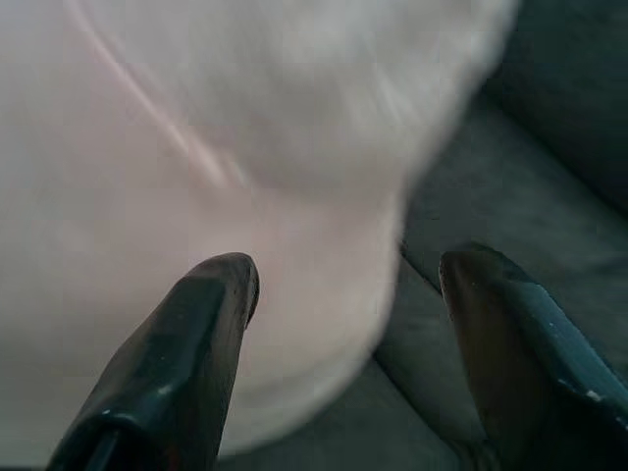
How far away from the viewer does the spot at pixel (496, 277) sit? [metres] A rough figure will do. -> around 0.08m
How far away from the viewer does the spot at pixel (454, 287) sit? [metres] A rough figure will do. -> around 0.09m
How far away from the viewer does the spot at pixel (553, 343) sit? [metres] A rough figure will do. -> around 0.06m
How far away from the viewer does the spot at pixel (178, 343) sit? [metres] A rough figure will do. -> around 0.06m
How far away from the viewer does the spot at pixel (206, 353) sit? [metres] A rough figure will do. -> around 0.06m
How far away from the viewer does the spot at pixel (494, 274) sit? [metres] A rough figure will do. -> around 0.08m
